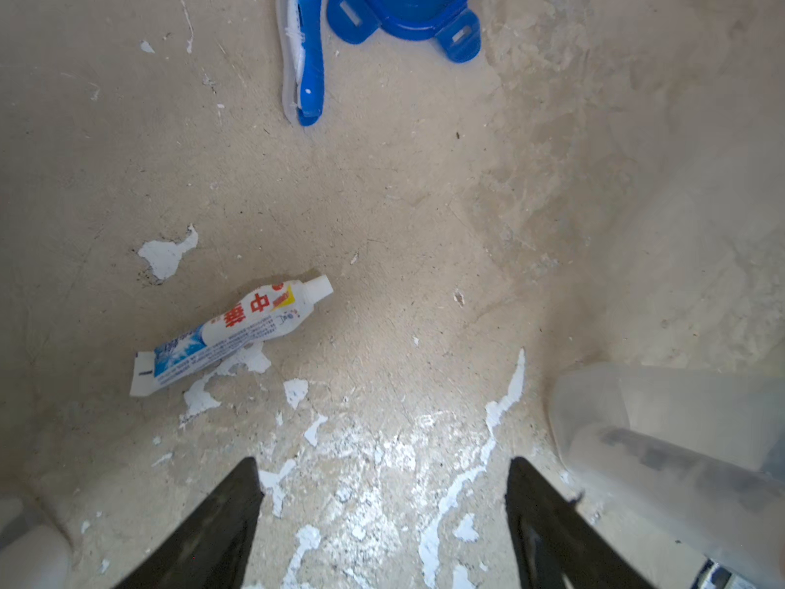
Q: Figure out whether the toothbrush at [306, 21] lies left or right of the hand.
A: Left.
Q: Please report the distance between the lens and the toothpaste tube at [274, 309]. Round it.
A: Approx. 18 cm.
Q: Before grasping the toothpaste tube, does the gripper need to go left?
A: Yes.
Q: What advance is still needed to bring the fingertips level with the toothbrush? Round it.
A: Approx. 18 cm.
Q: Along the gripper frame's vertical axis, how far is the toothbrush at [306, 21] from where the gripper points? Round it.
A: 13 cm up.
